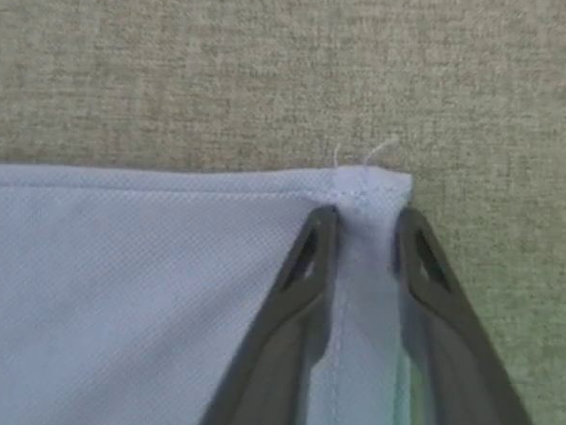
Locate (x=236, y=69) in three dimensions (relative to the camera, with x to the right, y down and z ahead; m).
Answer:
(-0.011, -0.032, 0.107)

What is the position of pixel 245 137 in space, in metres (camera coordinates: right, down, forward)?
(-0.008, -0.017, 0.107)

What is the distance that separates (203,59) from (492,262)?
8.0 cm

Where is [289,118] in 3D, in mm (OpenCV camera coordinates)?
(1, -21, 106)

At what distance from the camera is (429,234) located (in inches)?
3.37

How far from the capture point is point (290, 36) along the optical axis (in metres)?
0.106

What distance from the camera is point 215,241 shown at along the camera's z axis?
0.104m

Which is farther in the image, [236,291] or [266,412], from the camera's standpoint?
[236,291]

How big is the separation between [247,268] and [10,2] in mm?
81

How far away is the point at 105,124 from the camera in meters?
0.110

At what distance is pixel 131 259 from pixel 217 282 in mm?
18

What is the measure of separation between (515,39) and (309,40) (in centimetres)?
4.9

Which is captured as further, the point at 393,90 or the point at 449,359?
the point at 393,90

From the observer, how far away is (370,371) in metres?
0.100

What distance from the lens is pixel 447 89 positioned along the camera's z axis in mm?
103

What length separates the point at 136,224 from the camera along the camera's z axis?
0.106m

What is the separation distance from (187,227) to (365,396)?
0.051 metres

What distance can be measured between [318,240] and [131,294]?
43 millimetres

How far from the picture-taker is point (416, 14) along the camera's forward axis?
0.103 metres

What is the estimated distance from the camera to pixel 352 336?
0.101 metres
